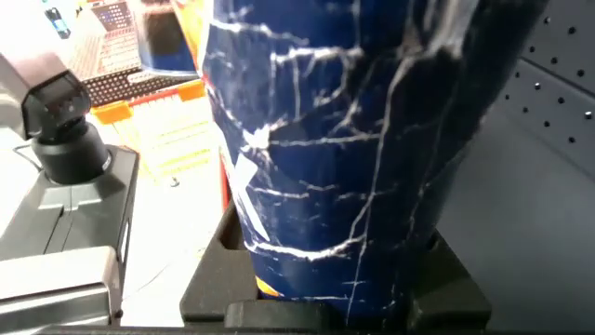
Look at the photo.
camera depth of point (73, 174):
427 mm
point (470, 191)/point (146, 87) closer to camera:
point (470, 191)
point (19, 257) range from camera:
360 mm
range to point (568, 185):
258 mm
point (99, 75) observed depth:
632 mm
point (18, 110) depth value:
361 mm
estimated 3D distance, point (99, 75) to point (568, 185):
774 mm
